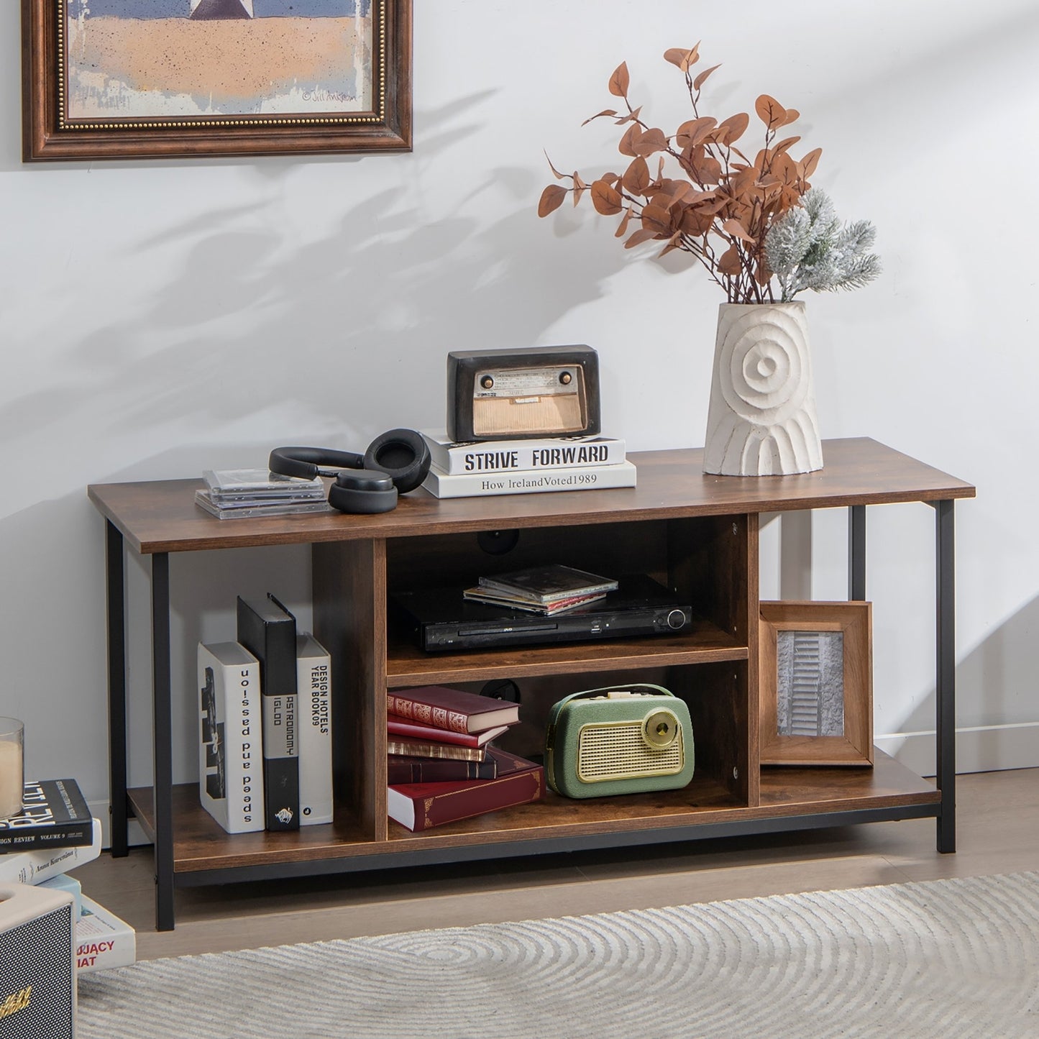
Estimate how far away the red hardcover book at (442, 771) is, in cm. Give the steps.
Edges: (387, 769), (496, 769)
Actual size ~ 17.7 cm
Apparent size = 496 - 387 = 109 px
Focal length ~ 2860 px
Depth = focal length * actual size / apparent size = 2860 * 17.7 / 109 = 464.4 cm
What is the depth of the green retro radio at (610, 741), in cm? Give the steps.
Edges: (545, 742), (693, 742)
Actual size ~ 24.7 cm
Apparent size = 693 - 545 = 148 px
Depth = focal length * actual size / apparent size = 2860 * 24.7 / 148 = 477.3 cm
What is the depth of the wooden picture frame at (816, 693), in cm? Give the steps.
Edges: (817, 601), (817, 766)
Actual size ~ 29.3 cm
Apparent size = 766 - 601 = 165 px
Depth = focal length * actual size / apparent size = 2860 * 29.3 / 165 = 507.9 cm
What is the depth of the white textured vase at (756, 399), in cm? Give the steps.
Edges: (763, 303), (763, 475)
Actual size ~ 28.6 cm
Apparent size = 475 - 303 = 172 px
Depth = focal length * actual size / apparent size = 2860 * 28.6 / 172 = 475.6 cm
